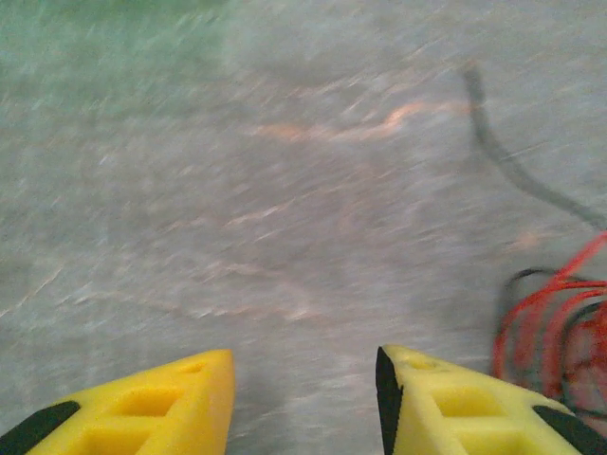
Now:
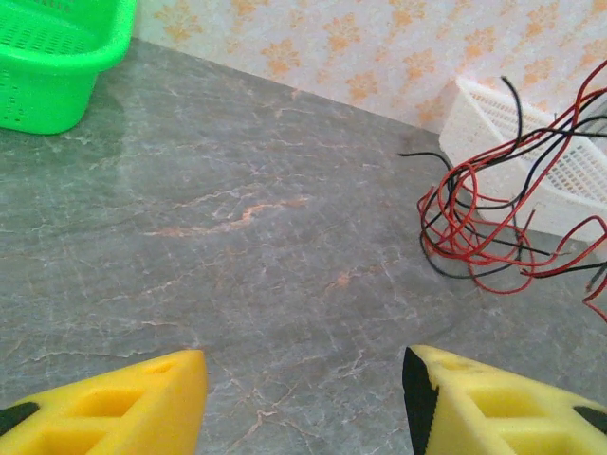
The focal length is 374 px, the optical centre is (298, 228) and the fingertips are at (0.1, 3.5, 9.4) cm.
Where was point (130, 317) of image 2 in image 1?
[211, 255]
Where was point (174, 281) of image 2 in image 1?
[280, 207]
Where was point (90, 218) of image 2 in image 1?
[170, 98]
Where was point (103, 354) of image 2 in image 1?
[169, 308]
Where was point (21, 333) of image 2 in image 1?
[60, 257]
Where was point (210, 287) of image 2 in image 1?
[330, 224]
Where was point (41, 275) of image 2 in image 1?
[95, 175]
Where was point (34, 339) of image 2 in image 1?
[77, 270]
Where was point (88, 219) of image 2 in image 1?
[167, 99]
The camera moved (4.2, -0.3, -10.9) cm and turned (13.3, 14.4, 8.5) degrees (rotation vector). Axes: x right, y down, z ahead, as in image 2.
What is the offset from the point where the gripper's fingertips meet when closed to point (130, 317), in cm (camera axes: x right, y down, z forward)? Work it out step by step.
Match in image 1: (211, 255)
Lens distortion: small
Without the rotation = (211, 255) rotated by (-13.3, -14.4, -8.5) degrees = (108, 376)
Parallax in y = 376 - 317 = 59 px
Pixels from centre = 376 - 228 = 148 px
Depth = (focal length * move down - pixels from centre * move ahead) / parallax = (374 * (-0.3) - 148 * (-10.9)) / 59 = (-112.2 - (-1613.2)) / 59 = 1501 / 59 = 25.4 cm
Right of the camera = (x - centre x) * depth / focal length = (130 - 298) * 25.4 / 374 = -11.4 cm
Down from the camera = (y - centre y) * depth / focal length = (317 - 228) * 25.4 / 374 = 6.0 cm
Offset = (right, down, depth) - fingertips = (-11.4, 6.0, 25.4) - (0.1, 3.5, 9.4) = (-11.5, 2.5, 16.0) cm
Would closing now pinch that exact spot? no
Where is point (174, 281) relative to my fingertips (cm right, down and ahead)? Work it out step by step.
Match in image 1: (280, 207)
Lens distortion: small
Without the rotation = (280, 207) rotated by (-13.3, -14.4, -8.5) degrees = (185, 306)
Parallax in y = 306 - 281 = 25 px
Pixels from centre = 306 - 228 = 78 px
Depth = (focal length * move down - pixels from centre * move ahead) / parallax = (374 * (-0.3) - 78 * (-10.9)) / 25 = (-112.2 - (-850.2)) / 25 = 738 / 25 = 29.5 cm
Right of the camera = (x - centre x) * depth / focal length = (174 - 298) * 29.5 / 374 = -9.8 cm
Down from the camera = (y - centre y) * depth / focal length = (281 - 228) * 29.5 / 374 = 4.2 cm
Offset = (right, down, depth) - fingertips = (-9.8, 4.2, 29.5) - (0.1, 3.5, 9.4) = (-9.9, 0.7, 20.1) cm
Would closing now pinch that exact spot? no
